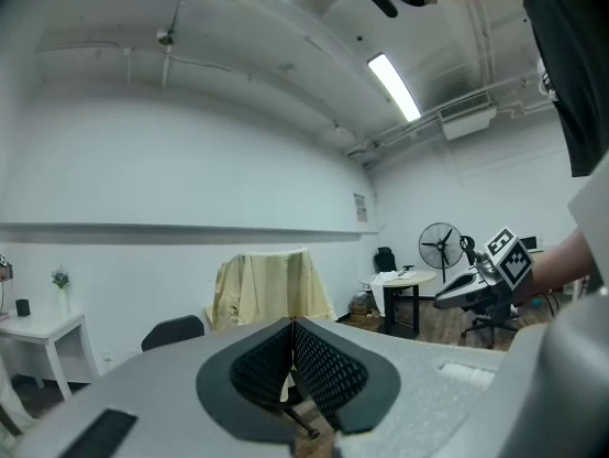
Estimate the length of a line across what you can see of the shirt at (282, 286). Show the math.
Physical span ≈ 44.3 cm
Edge pixels: (213, 294), (321, 282)
Span in pixels = sqrt((321 - 213)^2 + (294 - 282)^2) = 109 px
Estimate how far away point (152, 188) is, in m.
1.151
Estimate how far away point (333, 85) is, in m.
1.827
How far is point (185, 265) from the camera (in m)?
1.321
